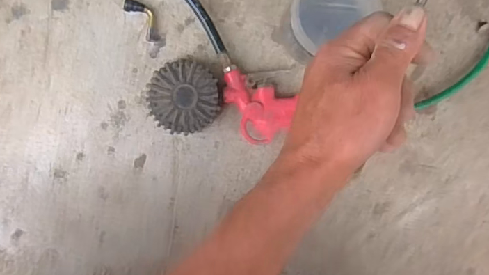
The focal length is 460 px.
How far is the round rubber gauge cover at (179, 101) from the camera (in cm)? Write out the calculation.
Edge pixels: (184, 57), (184, 135)
True span ≈ 7.6 cm
Span in the image = 135 - 57 = 78 px
Distance = focal length * true span / span in the image = 460 * 7.6 / 78 = 44.8 cm
